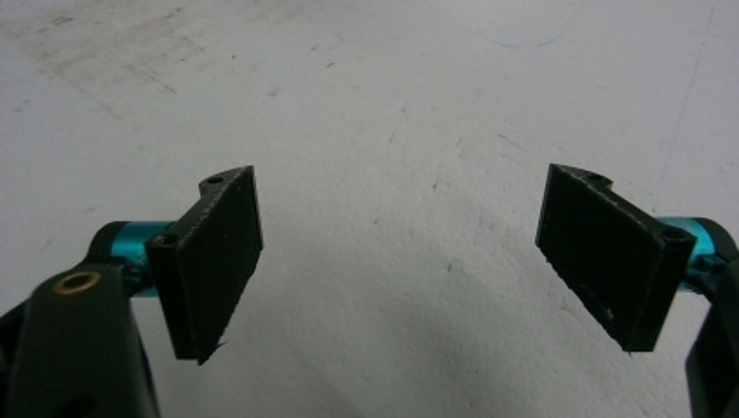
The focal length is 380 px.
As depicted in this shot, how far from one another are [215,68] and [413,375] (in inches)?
5.87

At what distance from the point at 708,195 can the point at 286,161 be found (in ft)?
0.558

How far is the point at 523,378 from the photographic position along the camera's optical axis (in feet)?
0.346

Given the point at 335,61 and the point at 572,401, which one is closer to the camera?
the point at 572,401

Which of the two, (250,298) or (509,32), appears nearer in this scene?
(250,298)

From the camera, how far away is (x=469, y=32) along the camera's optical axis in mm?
205

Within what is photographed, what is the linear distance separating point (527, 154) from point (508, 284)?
0.204 feet

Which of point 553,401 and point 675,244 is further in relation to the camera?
point 553,401

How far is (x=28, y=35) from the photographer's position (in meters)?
0.168

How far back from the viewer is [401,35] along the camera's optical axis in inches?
7.74

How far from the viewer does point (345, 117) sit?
0.158 meters

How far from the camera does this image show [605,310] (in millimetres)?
82

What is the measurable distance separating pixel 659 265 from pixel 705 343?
0.014 meters

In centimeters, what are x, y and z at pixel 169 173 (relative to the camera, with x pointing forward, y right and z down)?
(13.3, -7.0, -1.2)

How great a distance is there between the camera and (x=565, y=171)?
0.314ft

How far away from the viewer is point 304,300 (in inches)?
4.41

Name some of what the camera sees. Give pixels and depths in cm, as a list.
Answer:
- bare desk [393,112]: 16.3 cm

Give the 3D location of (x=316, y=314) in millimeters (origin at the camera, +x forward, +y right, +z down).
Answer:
(110, -15, 31)
